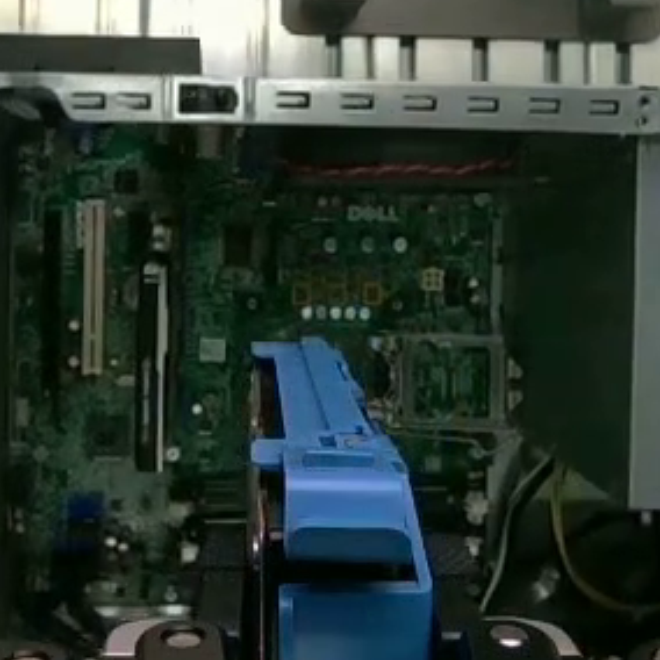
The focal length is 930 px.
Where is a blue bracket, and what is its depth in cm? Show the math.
Location: (359, 619)
Endpoints: (285, 561), (421, 548)
Span in the image = sqrt((421 - 285)**2 + (561 - 548)**2) = 137 px
Actual span ~ 2.0 cm
Distance = focal length * actual span / span in the image = 930 * 2.0 / 137 = 13.6 cm
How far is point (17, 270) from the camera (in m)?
0.459
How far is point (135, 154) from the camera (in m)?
0.464
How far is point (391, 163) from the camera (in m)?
0.468
